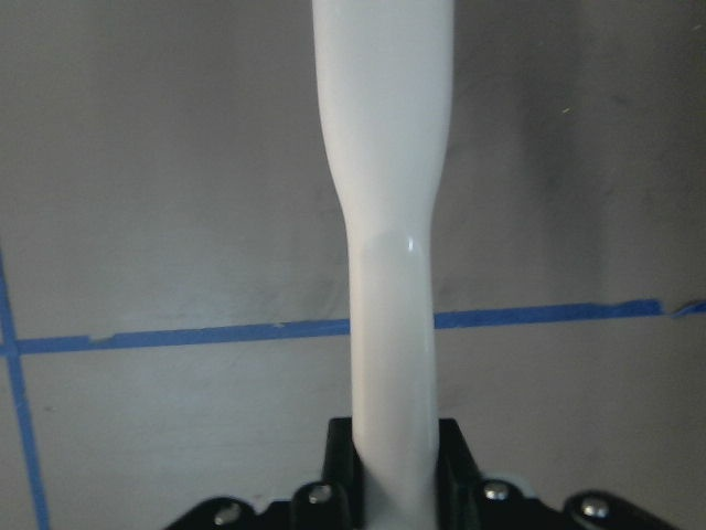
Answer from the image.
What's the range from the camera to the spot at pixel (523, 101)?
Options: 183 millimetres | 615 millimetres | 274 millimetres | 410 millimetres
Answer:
274 millimetres
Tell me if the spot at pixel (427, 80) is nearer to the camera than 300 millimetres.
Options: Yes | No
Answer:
Yes
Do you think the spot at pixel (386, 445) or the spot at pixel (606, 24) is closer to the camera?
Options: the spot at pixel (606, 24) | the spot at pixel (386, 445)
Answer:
the spot at pixel (386, 445)
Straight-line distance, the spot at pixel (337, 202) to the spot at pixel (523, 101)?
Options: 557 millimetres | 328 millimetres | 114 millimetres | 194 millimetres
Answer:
114 millimetres
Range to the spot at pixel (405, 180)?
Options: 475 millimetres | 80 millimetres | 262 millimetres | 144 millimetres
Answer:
144 millimetres
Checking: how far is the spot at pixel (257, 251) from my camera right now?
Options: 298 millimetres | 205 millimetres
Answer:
298 millimetres
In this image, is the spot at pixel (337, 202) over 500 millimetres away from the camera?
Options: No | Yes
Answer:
No
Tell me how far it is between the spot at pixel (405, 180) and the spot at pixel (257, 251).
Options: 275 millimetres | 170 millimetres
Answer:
170 millimetres
